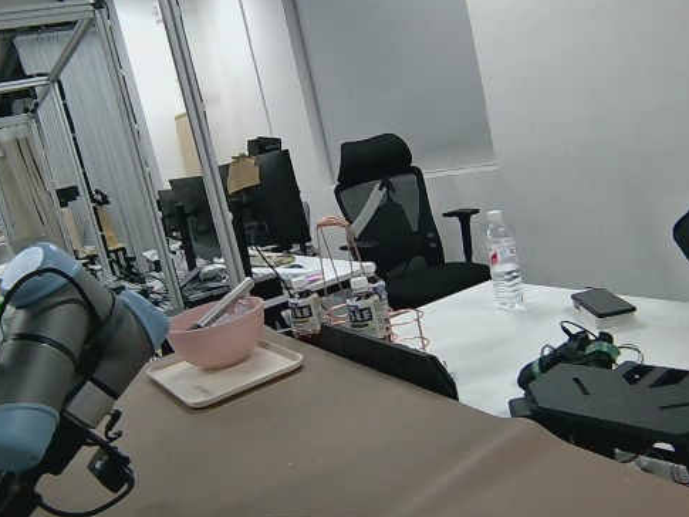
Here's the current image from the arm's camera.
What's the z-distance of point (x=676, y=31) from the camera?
around 244.0 centimeters

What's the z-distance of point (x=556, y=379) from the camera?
around 83.0 centimeters

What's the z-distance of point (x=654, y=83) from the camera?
around 256.2 centimeters

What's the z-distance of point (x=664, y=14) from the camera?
around 245.8 centimeters

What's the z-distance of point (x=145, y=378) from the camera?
around 127.6 centimeters

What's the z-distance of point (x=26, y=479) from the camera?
around 65.9 centimeters

